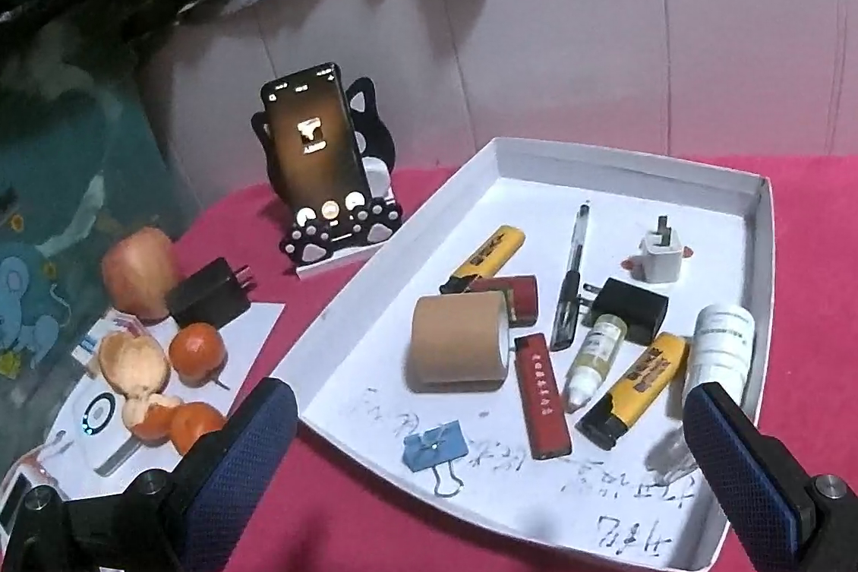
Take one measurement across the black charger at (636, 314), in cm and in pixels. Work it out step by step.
Actual span ≈ 4.6 cm
Opposite edges: (591, 299), (662, 324)
Apparent span = √((662 − 591)² + (324 − 299)²) = 75 px
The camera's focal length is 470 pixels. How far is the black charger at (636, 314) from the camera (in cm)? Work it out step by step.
Distance from the camera = focal length × actual span ÷ apparent span = 470 × 4.6 ÷ 75 = 28.8 cm
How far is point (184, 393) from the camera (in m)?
0.29
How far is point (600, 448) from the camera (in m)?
0.23
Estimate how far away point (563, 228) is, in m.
0.37
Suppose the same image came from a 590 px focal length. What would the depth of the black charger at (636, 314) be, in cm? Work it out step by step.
Distance from the camera = focal length × actual span ÷ apparent span = 590 × 4.6 ÷ 75 = 36.2 cm
